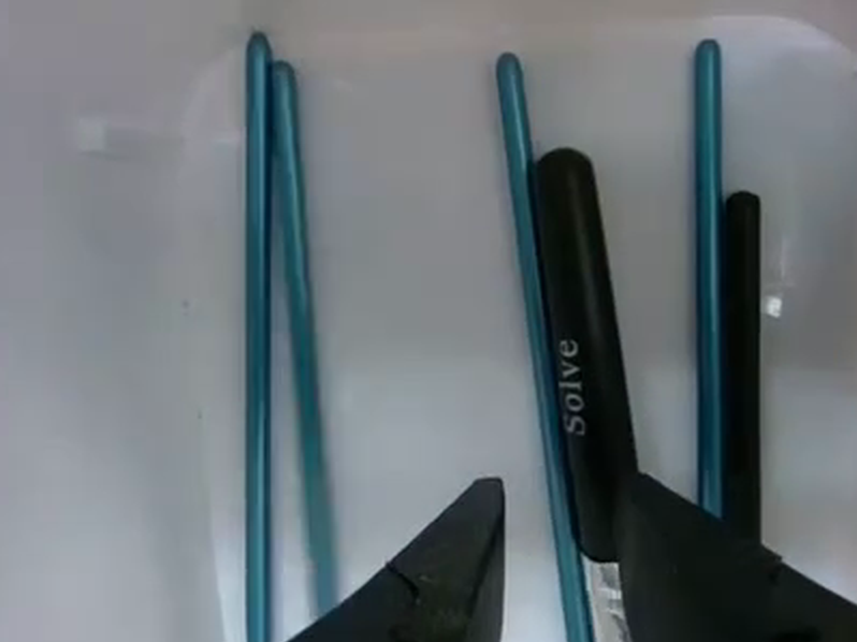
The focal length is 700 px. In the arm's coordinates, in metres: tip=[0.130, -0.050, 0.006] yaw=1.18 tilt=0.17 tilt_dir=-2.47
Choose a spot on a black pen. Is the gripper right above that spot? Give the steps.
Black pen: at (578, 357)
Going straight down, the gripper lands at: (564, 477)
Offset right in the picture ≈ 0.002 m
Offset up in the picture ≈ 0.020 m
Picture right, in the arm's axes = (cos(yaw), sin(yaw)) = (cos(1.18), sin(1.18)) = (0.381, 0.925)
Picture up, in the arm's axes = (-sin(yaw), cos(yaw)) = (-0.925, 0.381)
Move = offset right * picture right + offset up * picture up = 0.002 * (0.381, 0.925) + 0.020 * (-0.925, 0.381) = (-0.018, 0.009) m
New position = tip + move = (0.130, -0.050) + (-0.018, 0.009) = (0.112, -0.041) m
Length of the move = sqrt((-0.018)^2 + 0.009^2) = 0.02012 m
Lined up (within 0.02 m)? 0.02012 >= 0.02, so no
